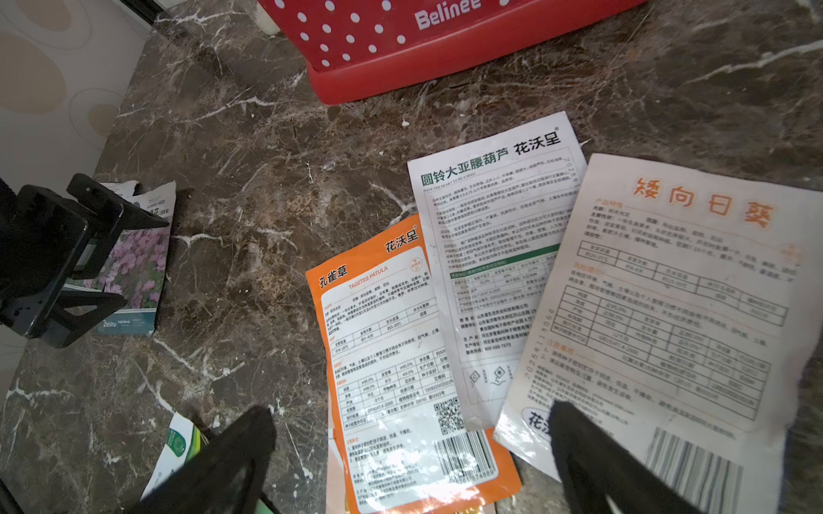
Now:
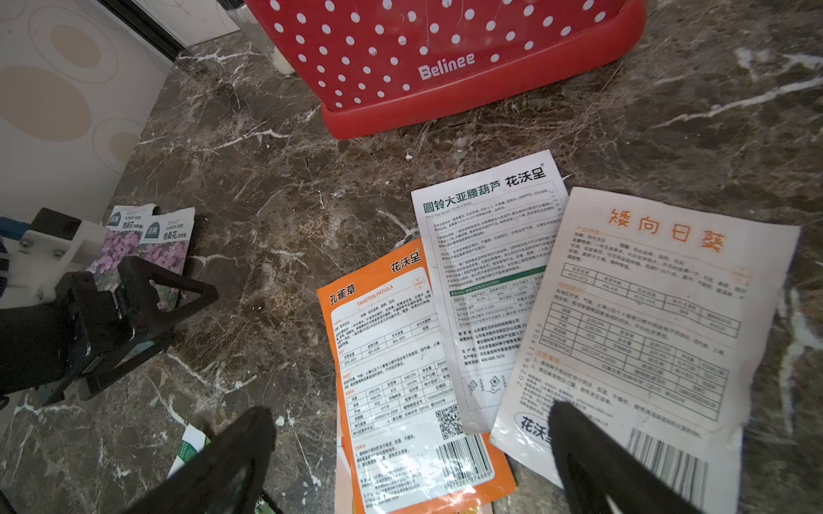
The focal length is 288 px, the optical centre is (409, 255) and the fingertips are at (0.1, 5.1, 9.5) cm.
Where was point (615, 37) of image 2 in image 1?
out of view
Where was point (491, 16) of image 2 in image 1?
out of view
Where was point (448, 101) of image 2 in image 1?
[449, 57]
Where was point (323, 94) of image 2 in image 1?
[307, 49]
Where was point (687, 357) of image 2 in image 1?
[722, 347]
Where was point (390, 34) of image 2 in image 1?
out of view
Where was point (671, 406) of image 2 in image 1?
[702, 403]
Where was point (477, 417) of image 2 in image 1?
[480, 411]
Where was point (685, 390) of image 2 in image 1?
[719, 385]
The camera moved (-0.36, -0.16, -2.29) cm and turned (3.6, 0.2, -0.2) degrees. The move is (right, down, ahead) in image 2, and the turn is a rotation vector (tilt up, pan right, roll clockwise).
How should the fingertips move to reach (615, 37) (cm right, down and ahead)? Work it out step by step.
Same point in image 1: out of view, so can't triangulate
Estimated depth ≈ 20.0 cm
Right of the camera ≈ 14.4 cm
Down from the camera ≈ -14.2 cm
From the fingertips = (right, down, depth) − fingertips = (14.4, -14.2, 20.0) − (0.1, 5.1, 9.5) = (14.3, -19.3, 10.5) cm
Between the fingers? no
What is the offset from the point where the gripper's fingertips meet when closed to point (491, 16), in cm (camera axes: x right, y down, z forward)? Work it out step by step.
Same point in image 1: out of view, so can't triangulate
Estimated depth ≈ 18.9 cm
Right of the camera ≈ 5.3 cm
Down from the camera ≈ -14.7 cm
From the fingertips = (right, down, depth) − fingertips = (5.3, -14.7, 18.9) − (0.1, 5.1, 9.5) = (5.2, -19.8, 9.4) cm
Between the fingers? no
